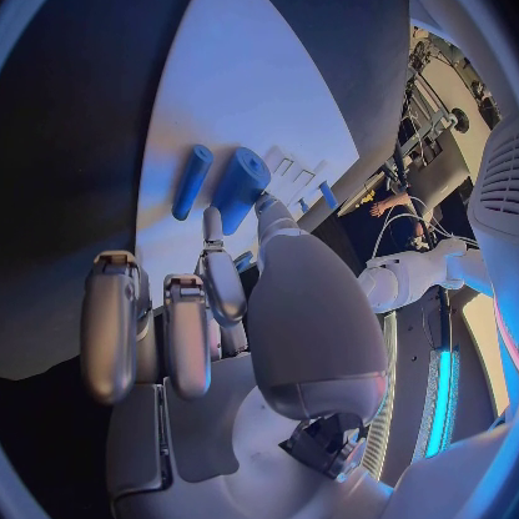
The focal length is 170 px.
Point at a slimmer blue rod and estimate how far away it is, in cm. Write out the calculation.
Location: (192, 182)
Edge pixels: (174, 216), (205, 147)
Span in pixels = sqrt((205 - 174)^2 + (216 - 147)^2) = 76 px
Physical span ≈ 4.8 cm
Depth = focal length * physical span / span in pixels = 170 * 4.8 / 76 = 10.7 cm
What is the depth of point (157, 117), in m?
0.068
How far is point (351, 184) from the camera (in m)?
0.464
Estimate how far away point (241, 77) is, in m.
0.074
